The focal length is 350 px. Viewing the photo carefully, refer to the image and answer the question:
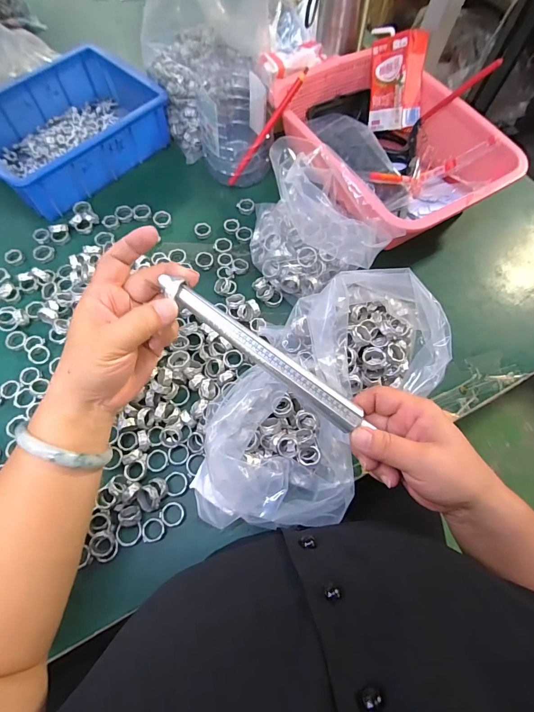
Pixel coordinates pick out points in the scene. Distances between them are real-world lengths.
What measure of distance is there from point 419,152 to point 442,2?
158 mm

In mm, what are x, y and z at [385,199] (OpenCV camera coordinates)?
(161, -213, 478)

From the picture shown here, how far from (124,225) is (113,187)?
0.071 m

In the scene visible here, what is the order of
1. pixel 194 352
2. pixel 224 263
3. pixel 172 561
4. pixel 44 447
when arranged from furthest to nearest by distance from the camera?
1. pixel 224 263
2. pixel 194 352
3. pixel 172 561
4. pixel 44 447

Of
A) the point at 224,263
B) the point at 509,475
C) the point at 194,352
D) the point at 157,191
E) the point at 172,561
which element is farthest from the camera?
the point at 509,475

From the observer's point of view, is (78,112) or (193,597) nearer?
(193,597)

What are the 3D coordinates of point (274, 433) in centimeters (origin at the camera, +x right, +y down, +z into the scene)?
(0.7, 7.3, 33.3)

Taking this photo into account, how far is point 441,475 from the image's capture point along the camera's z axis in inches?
9.43

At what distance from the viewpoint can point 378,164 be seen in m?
0.478

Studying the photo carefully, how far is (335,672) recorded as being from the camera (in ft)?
0.536

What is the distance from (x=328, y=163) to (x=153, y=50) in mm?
304

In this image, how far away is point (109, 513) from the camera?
0.332 m

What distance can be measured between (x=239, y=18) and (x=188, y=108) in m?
0.137

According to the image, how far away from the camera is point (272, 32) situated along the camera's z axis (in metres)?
0.545

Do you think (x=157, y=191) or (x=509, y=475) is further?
(x=509, y=475)

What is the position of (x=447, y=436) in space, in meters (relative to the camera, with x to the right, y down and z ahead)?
(0.130, 0.058, 0.254)

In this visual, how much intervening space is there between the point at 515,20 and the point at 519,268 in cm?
131.2

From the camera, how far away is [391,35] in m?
0.477

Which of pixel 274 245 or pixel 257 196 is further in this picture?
pixel 257 196

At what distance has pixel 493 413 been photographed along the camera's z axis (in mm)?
1139

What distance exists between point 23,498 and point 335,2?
0.690 meters

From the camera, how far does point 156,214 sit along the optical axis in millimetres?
478

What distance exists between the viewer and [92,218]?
47.2cm
